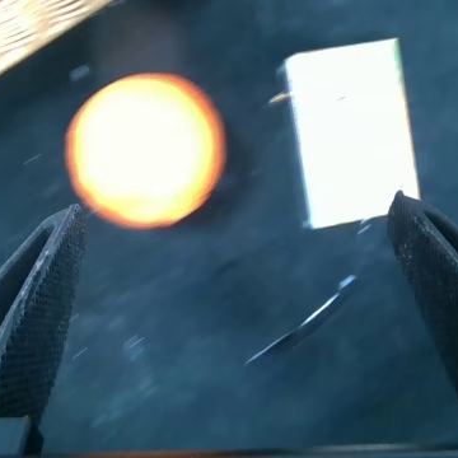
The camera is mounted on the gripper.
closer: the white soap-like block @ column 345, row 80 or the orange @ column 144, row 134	orange
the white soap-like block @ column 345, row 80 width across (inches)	2.6
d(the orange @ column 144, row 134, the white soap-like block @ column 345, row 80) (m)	0.127
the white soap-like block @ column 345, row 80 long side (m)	0.097
